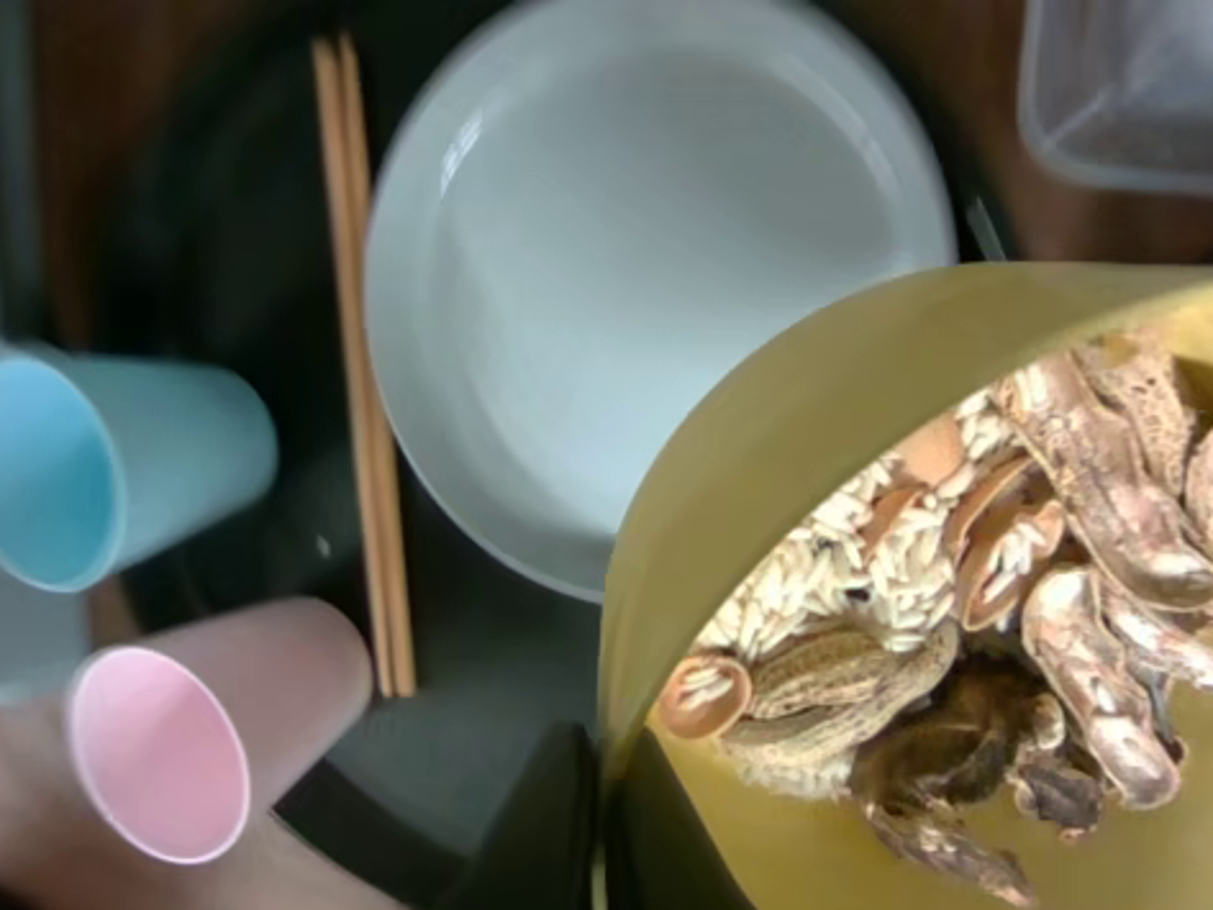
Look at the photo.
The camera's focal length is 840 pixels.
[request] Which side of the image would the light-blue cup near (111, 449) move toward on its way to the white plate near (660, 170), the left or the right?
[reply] right
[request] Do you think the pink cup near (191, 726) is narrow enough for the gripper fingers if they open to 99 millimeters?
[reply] yes
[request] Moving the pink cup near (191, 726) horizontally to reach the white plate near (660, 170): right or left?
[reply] right
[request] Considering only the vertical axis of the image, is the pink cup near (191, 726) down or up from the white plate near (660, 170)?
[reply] down
